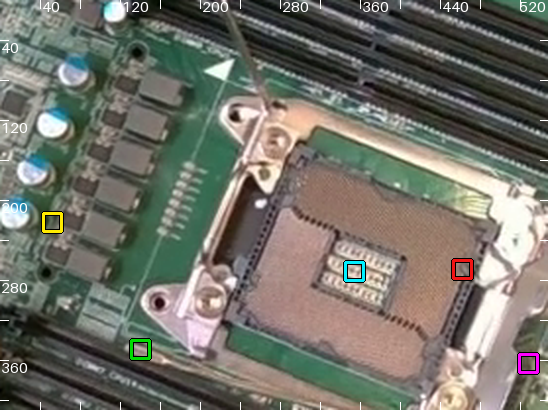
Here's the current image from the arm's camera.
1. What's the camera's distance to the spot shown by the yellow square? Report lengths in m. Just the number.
0.211
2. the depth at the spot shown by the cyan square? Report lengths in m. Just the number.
0.216
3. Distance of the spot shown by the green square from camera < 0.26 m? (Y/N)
Y
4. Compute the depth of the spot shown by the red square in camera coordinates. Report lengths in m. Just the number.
0.218
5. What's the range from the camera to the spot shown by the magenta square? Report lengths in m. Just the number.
0.219
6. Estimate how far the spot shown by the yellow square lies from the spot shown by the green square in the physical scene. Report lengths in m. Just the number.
0.043
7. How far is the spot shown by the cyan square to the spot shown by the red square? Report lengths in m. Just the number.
0.029
